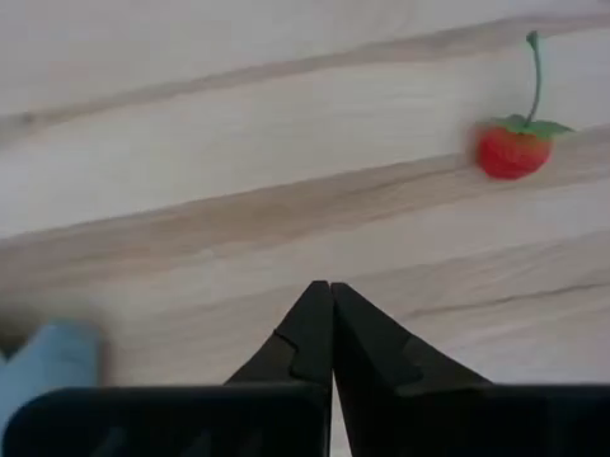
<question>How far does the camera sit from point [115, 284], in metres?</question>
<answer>The camera is 0.179 m from point [115, 284].</answer>
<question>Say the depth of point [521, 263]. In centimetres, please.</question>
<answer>Its depth is about 18.7 cm.</answer>
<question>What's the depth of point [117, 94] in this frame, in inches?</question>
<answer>Point [117, 94] sits about 6.2 in away.</answer>
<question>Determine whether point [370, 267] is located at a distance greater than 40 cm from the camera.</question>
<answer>No</answer>
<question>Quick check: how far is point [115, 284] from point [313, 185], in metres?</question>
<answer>The distance is about 0.097 m.</answer>
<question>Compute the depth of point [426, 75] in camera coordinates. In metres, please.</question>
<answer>Roughly 0.162 m.</answer>
